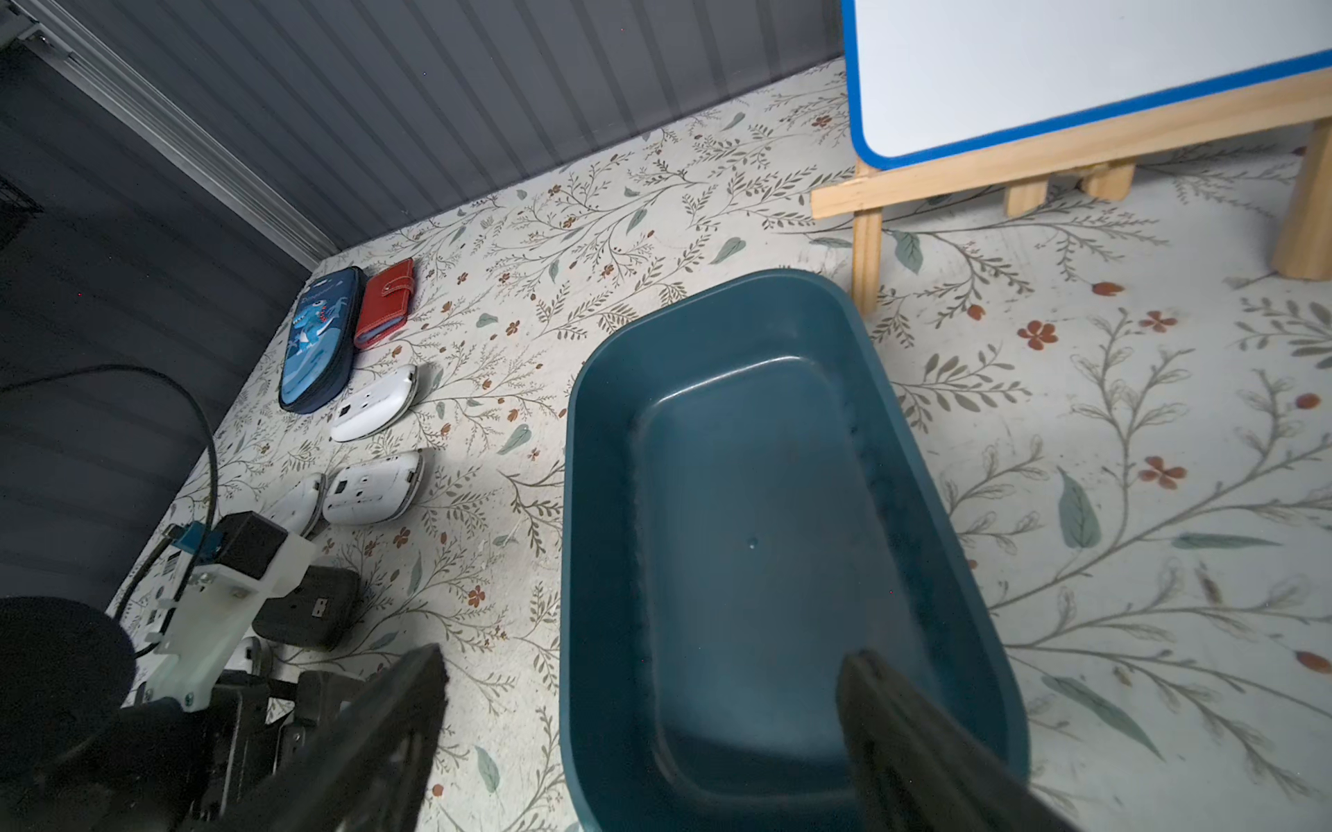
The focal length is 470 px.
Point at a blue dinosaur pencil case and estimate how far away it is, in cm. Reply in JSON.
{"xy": [316, 365], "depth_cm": 52.7}
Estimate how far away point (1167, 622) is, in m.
0.179
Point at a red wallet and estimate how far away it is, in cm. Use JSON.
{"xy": [390, 287], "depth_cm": 57.8}
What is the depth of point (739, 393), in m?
0.304
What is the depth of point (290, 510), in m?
0.427
